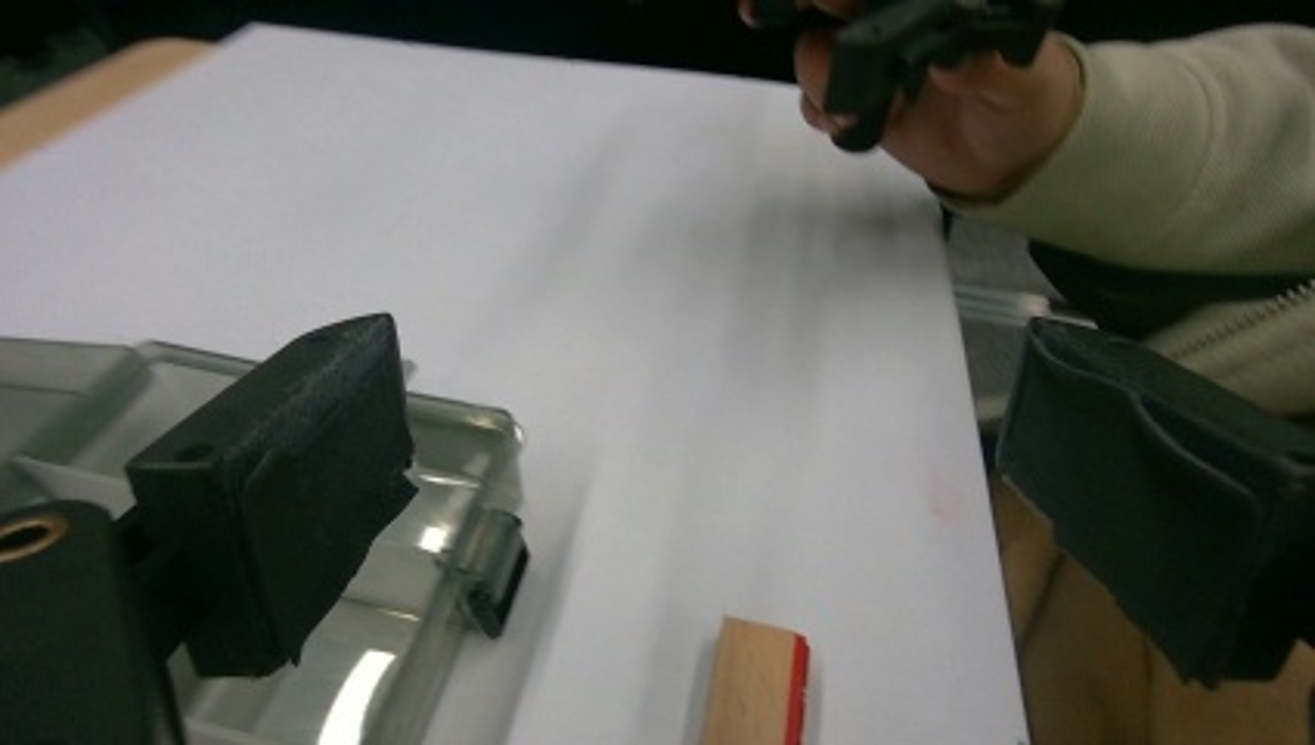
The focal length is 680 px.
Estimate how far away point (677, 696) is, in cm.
18.6
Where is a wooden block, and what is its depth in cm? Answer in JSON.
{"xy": [761, 672], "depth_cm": 17.8}
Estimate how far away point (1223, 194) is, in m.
0.285
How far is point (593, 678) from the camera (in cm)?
18.9
